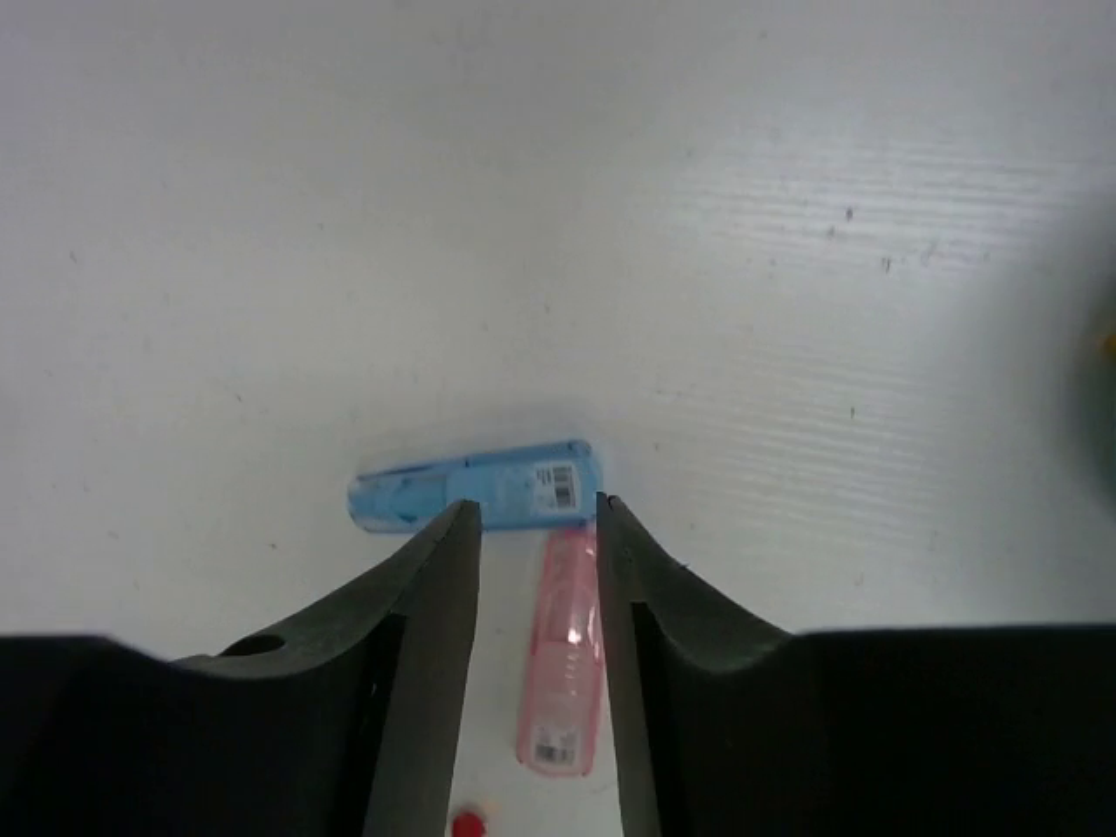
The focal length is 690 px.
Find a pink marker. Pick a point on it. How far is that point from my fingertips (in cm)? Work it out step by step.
Where the fingertips would meet: at (537, 512), depth ≈ 14.9 cm
Pink marker: at (562, 682), depth ≈ 22.6 cm
Ahead = object depth - fingertip depth = 22.6 - 14.9 = 7.7 cm
Right of the fingertips ≈ 0.5 cm
Down from the fingertips ≈ 6.6 cm
Total distance = √(ahead² + right² + down²) = √(7.7² + 0.5² + 6.6²) = 10.2 cm
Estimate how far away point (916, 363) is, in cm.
20.5
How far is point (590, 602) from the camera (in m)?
0.23
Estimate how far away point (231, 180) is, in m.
0.23
